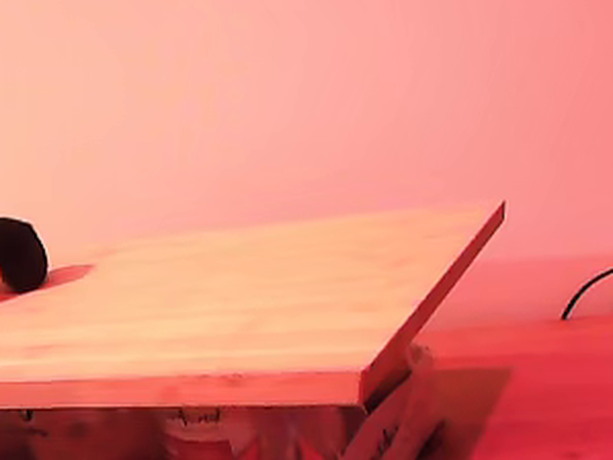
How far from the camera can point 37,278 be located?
0.668m

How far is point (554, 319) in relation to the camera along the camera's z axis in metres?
0.761

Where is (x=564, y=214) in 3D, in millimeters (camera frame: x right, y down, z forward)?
(203, -12, 747)

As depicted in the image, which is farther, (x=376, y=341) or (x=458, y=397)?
(x=458, y=397)

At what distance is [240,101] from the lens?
77.8 cm

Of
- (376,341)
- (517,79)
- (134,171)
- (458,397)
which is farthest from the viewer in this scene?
(134,171)

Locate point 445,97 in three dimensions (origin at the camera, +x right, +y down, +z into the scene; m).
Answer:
(0.109, -0.103, 0.741)

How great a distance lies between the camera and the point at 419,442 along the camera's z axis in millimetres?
567

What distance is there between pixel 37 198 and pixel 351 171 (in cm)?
29.2

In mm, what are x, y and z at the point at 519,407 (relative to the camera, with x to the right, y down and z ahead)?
(140, 117, 617)

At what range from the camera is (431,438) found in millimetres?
597

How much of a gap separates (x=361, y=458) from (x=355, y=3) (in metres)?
0.382

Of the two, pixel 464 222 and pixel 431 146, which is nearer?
pixel 464 222

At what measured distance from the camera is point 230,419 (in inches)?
17.92

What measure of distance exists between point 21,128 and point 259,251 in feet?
1.040

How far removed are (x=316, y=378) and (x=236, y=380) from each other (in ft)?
0.128

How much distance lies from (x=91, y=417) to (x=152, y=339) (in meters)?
0.059

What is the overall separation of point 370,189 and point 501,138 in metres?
0.112

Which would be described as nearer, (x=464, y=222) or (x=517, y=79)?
(x=464, y=222)

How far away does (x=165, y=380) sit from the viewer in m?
0.426

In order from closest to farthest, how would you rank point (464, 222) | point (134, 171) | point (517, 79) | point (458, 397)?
point (464, 222) → point (458, 397) → point (517, 79) → point (134, 171)

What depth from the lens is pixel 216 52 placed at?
77.0 cm

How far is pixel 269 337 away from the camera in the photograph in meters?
0.446
